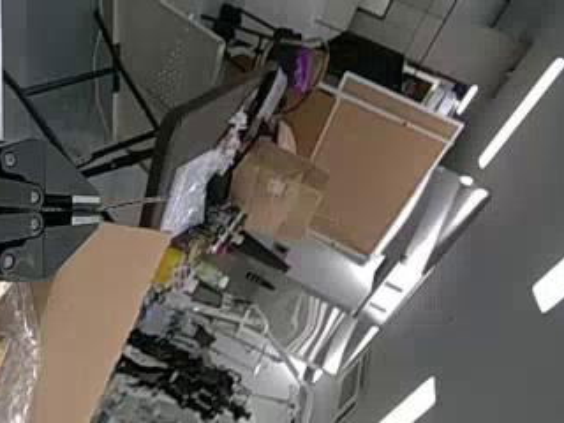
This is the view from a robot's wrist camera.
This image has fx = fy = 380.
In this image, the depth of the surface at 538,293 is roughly 2.62 m.
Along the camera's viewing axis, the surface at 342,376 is 5.54 m out.
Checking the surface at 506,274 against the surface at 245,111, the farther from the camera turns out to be the surface at 506,274.
